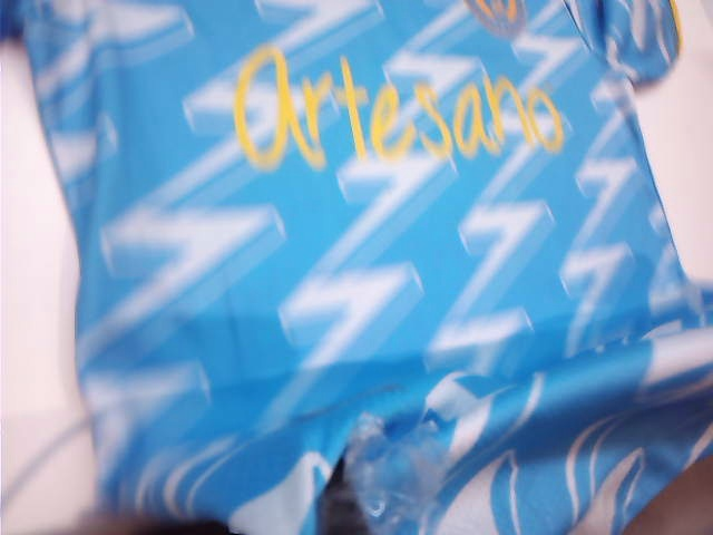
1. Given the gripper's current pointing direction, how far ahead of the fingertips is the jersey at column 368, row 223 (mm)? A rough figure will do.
223 millimeters from the fingertips.
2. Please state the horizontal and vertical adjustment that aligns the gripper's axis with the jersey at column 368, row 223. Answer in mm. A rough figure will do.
Move 8 millimeters right and 48 millimeters down.
